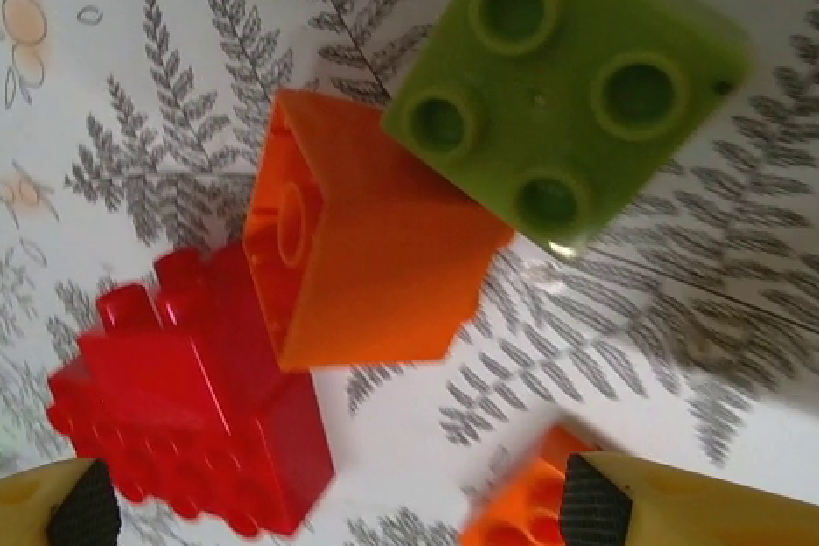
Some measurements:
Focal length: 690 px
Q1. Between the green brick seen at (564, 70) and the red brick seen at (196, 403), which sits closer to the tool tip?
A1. the red brick

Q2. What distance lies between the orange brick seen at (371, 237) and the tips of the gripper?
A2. 1.4 inches

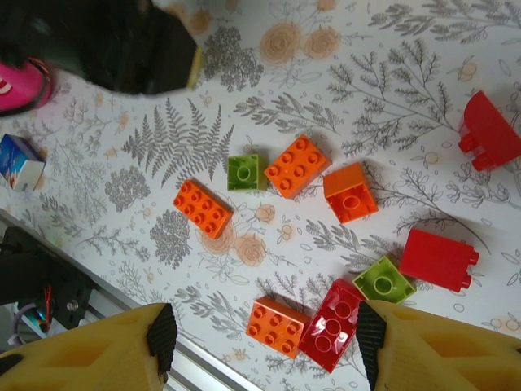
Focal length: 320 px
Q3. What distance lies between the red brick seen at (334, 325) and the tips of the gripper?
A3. 6.8 inches

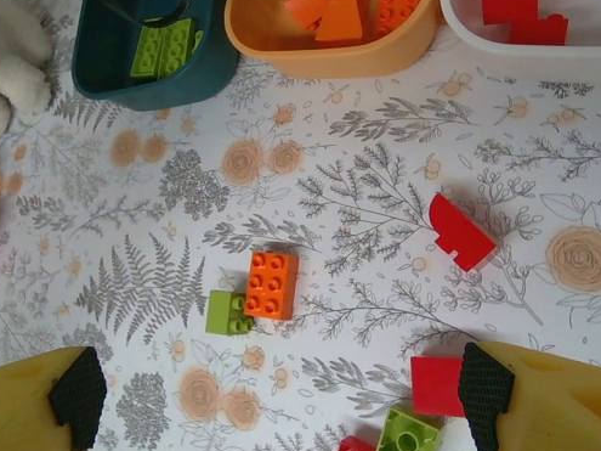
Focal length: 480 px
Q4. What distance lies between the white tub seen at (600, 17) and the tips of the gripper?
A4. 13.1 inches

